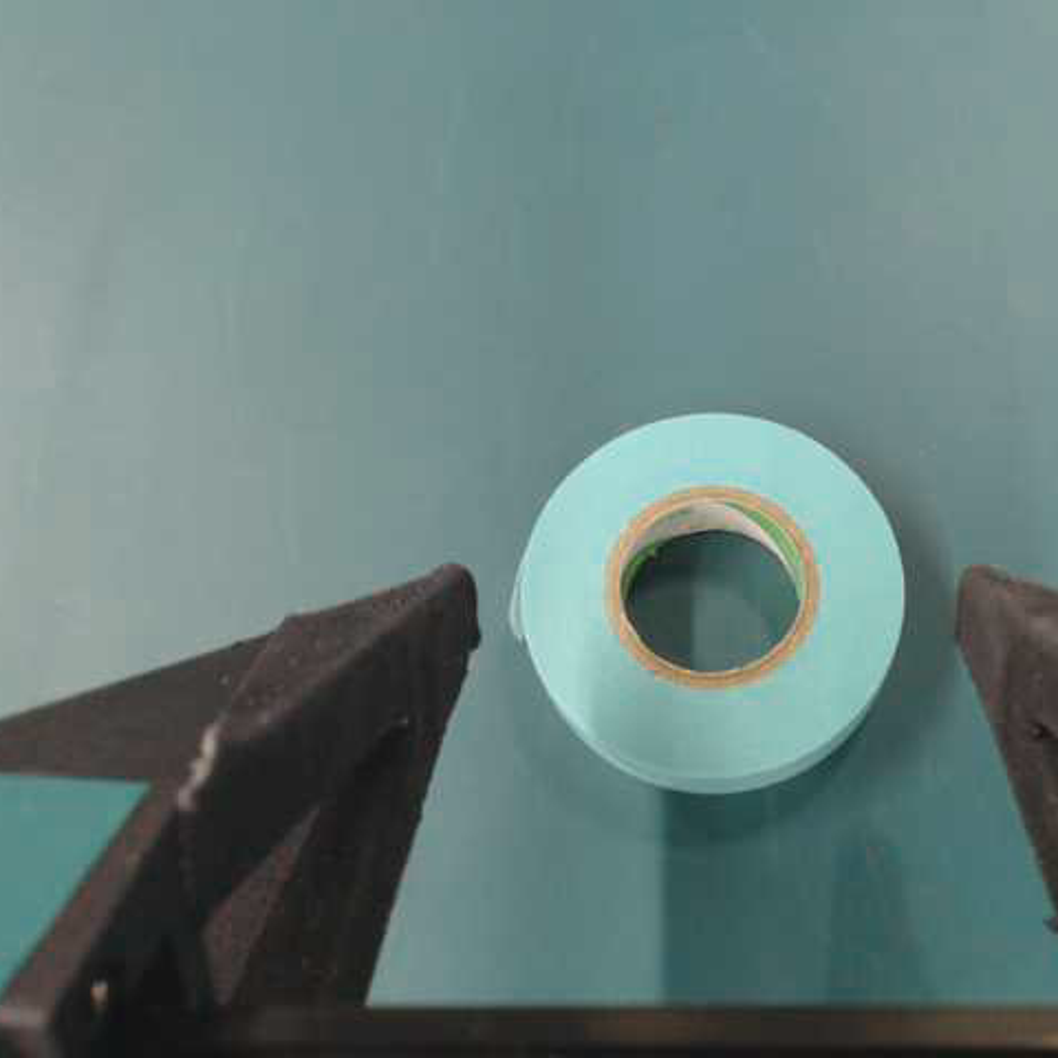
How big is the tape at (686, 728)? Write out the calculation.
Physical size: about 5.4 cm
Edges: (578, 466), (846, 734)
Size in pixels = sqrt((846 - 578)^2 + (734 - 466)^2) = 379 px
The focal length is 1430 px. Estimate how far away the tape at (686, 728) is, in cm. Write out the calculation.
Depth = focal length * physical size / size in pixels = 1430 * 5.4 / 379 = 20.4 cm
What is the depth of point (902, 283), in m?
0.228
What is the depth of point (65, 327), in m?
0.230
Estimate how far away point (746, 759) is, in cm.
19.0
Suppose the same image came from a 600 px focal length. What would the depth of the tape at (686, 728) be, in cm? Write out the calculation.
Depth = focal length * physical size / size in pixels = 600 * 5.4 / 379 = 8.5 cm
